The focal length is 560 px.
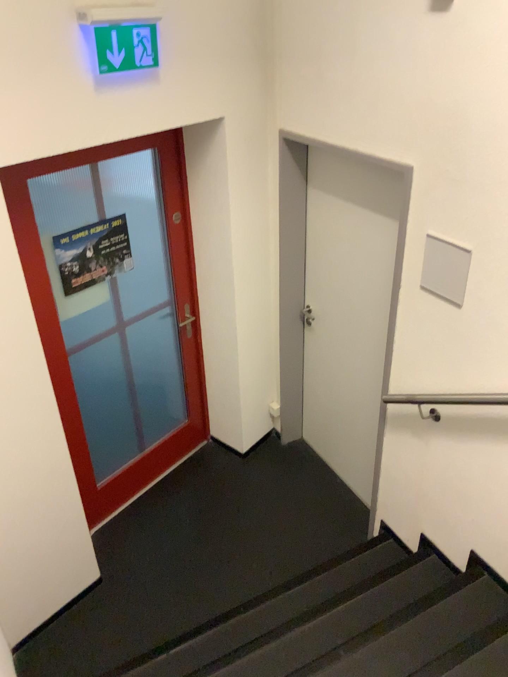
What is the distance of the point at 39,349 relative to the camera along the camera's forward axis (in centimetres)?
221

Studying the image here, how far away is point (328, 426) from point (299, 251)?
1.10 m

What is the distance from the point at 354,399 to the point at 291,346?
0.55 metres

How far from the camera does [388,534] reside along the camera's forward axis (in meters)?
2.88

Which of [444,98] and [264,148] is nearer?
[444,98]

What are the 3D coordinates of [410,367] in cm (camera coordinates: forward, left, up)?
(239, -67, -16)

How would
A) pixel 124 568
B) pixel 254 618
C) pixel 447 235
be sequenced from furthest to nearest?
pixel 124 568, pixel 254 618, pixel 447 235

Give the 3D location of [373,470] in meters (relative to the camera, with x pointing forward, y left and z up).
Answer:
(2.82, -0.60, -0.70)

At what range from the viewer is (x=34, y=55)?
1862mm

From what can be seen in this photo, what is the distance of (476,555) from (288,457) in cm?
154

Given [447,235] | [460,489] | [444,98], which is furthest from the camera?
[460,489]

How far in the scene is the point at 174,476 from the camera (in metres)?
3.56

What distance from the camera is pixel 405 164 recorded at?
211 centimetres

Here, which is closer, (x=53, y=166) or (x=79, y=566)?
(x=53, y=166)

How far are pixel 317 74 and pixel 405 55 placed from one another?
544mm

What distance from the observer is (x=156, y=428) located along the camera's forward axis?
3.50 m

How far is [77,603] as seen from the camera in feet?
9.19

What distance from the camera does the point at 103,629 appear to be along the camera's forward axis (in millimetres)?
2668

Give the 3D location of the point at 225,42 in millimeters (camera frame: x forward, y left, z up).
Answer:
(2529, 126, 1300)

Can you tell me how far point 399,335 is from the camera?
2.38 m

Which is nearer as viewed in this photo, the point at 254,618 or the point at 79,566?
the point at 254,618

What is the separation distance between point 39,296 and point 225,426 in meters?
1.62

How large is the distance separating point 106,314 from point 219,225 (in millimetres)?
759
